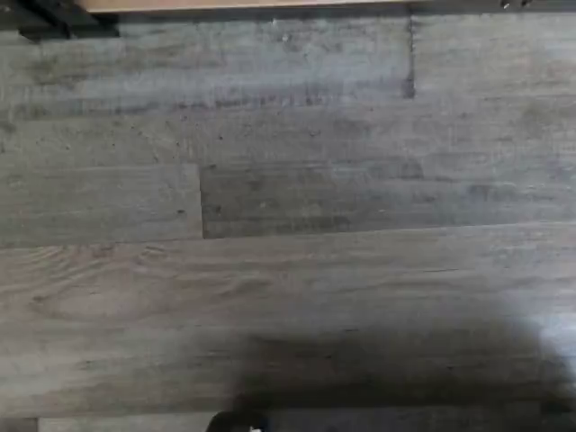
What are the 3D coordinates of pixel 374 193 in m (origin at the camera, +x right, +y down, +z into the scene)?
(0.087, -0.036, 0.598)

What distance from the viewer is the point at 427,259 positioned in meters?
0.599

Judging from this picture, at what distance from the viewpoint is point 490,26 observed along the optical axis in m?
0.591

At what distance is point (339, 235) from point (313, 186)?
2.41 inches

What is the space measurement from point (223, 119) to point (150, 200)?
0.399 ft

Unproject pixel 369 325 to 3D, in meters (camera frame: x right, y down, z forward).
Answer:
(0.082, 0.111, 0.604)

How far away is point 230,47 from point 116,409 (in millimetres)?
425

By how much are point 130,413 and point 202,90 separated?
1.221ft

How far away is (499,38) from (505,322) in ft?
1.013

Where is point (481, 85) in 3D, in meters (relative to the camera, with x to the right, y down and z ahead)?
(0.201, -0.152, 0.592)

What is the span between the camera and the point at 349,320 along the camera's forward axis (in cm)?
60.5

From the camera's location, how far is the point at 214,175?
603mm

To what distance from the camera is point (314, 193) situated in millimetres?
600

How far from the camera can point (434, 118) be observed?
1.948ft

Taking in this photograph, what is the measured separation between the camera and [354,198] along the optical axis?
1.964ft

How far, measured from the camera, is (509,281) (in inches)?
23.50

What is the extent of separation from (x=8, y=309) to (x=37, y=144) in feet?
0.617

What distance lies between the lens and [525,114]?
59.2 centimetres
